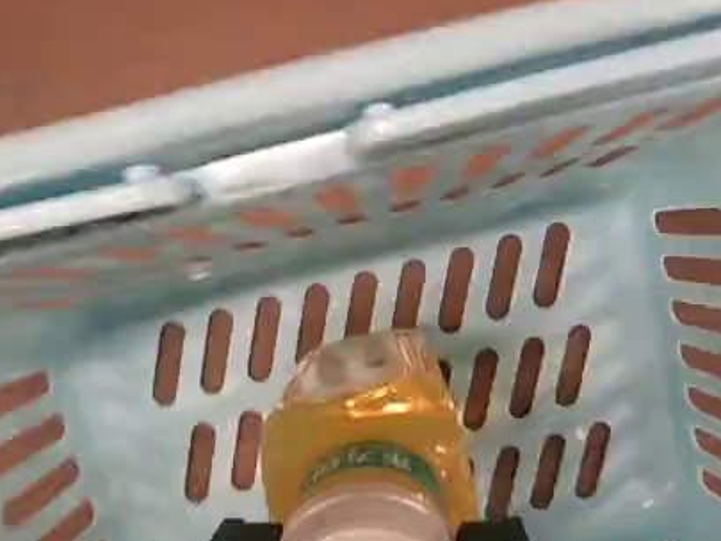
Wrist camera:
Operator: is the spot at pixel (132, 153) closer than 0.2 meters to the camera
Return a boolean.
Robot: True
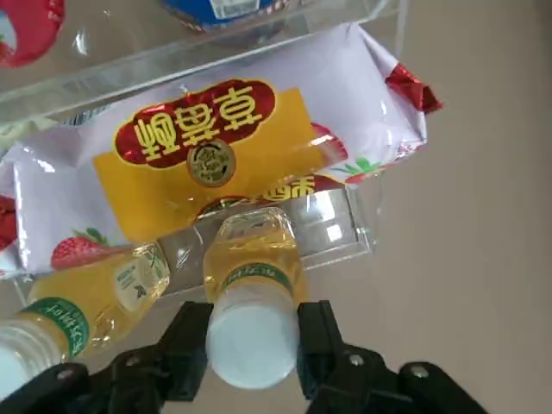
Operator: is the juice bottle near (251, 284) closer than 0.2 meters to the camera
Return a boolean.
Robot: True
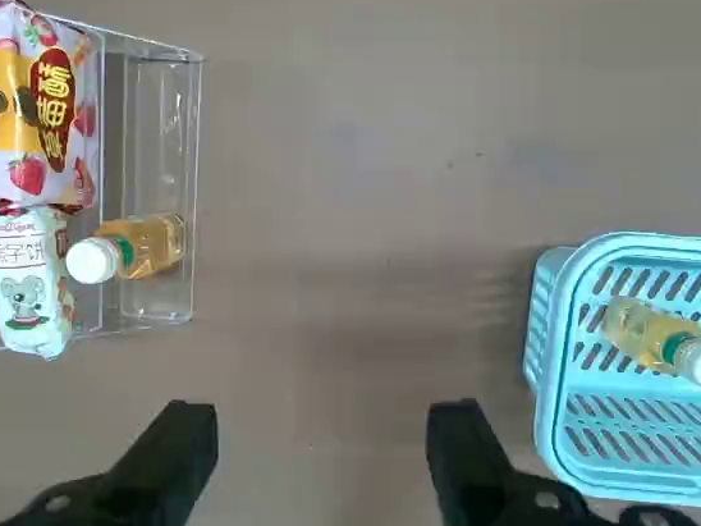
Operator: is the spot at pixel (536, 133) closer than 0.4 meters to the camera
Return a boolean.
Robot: False
